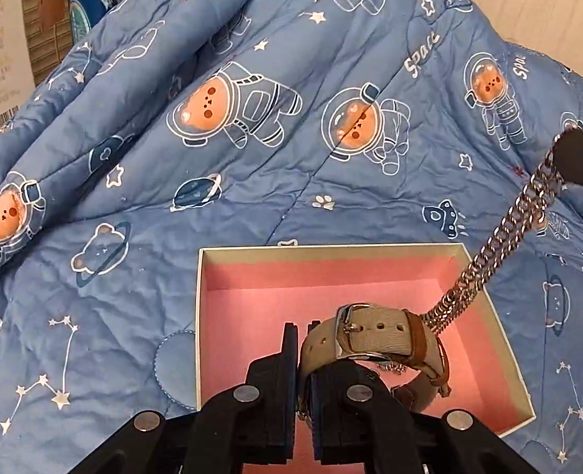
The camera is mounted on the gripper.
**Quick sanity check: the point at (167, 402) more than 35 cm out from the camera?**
no

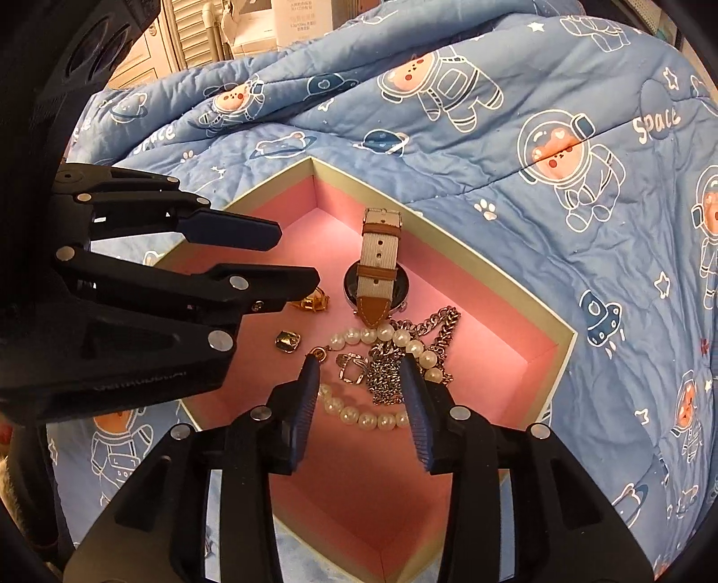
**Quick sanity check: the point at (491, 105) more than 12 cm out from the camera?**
yes

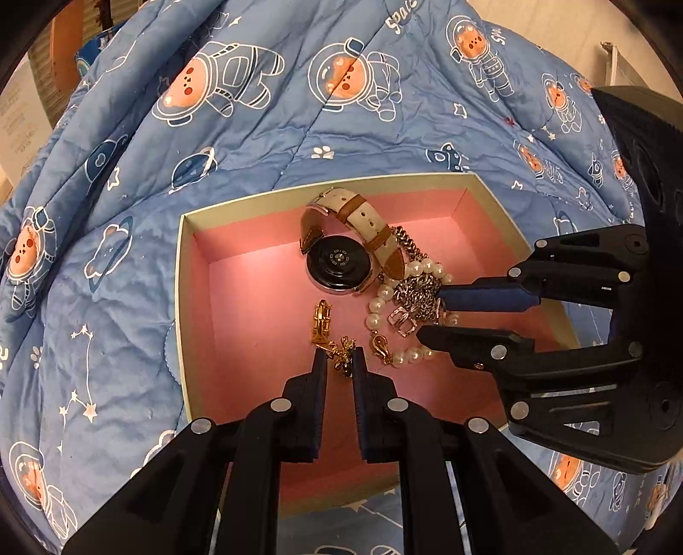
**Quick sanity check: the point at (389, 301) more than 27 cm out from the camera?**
no

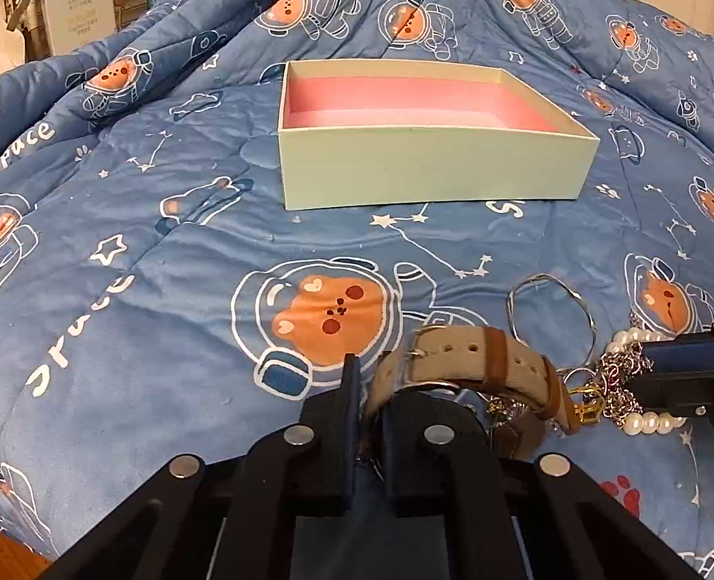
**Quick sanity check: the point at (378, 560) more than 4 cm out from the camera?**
yes

